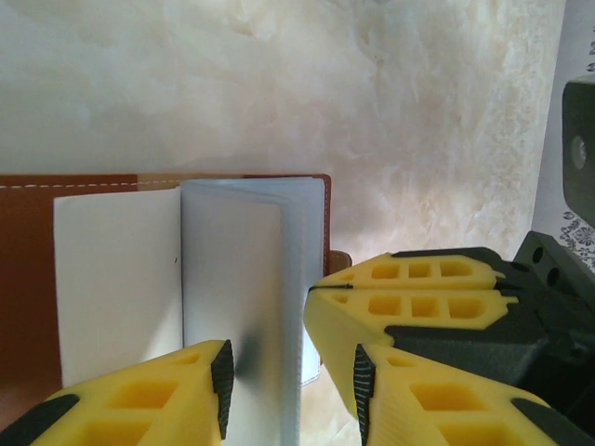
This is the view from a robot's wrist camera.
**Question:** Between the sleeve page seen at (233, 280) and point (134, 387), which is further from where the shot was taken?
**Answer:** The sleeve page seen at (233, 280).

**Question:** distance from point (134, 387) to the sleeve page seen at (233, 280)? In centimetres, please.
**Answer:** ~4.2 cm.

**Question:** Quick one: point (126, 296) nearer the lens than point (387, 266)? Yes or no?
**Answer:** Yes.

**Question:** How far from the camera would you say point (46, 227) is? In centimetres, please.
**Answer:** ~10.0 cm.

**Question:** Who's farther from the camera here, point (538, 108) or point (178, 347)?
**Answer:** Point (538, 108).

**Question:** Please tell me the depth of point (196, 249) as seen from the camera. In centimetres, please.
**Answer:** ~12.0 cm.

